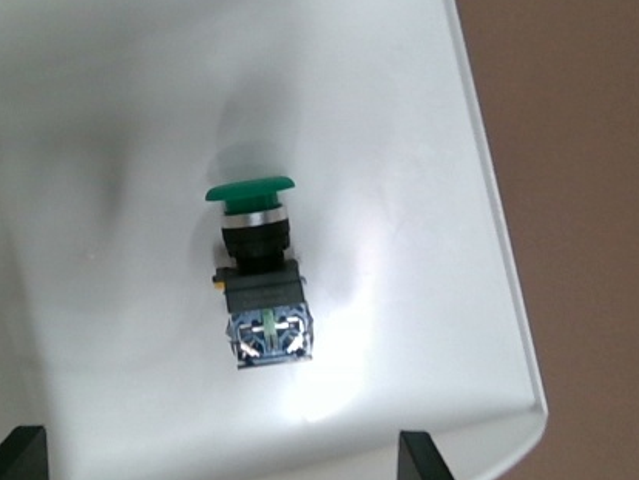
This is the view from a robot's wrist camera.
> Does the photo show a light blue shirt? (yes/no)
No.
> At which pixel can you see the button, and how far away, in millimetres? Not visible? Then just say "n/a".
(261,275), 253 millimeters
> distance from the spot at (303,192) to the shallow white tray at (79,133), in millimetres? Just the number. Not visible? Then just say "n/a".
110
> Would you say the spot at (587,122) sits under 200 millimeters away from the camera? (yes/no)
No.
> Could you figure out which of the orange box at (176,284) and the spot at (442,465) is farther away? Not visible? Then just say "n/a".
n/a
> Tell me the distance from the viewpoint to the spot at (53,462). (in millimetres) Just the number.
280
